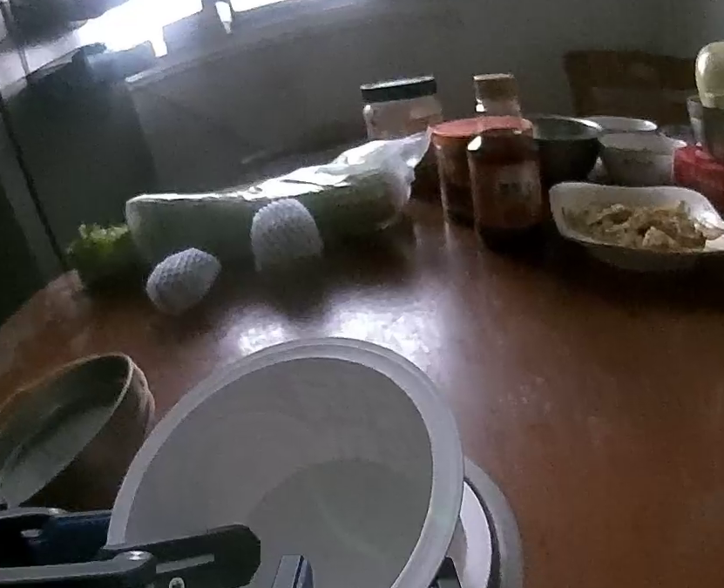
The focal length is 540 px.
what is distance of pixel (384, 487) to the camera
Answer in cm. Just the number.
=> 16.0
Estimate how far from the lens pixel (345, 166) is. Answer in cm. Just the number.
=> 50.8
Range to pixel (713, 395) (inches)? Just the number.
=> 10.2
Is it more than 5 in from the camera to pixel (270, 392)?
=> Yes
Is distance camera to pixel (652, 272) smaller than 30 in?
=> Yes
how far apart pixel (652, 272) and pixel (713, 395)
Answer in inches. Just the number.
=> 6.2
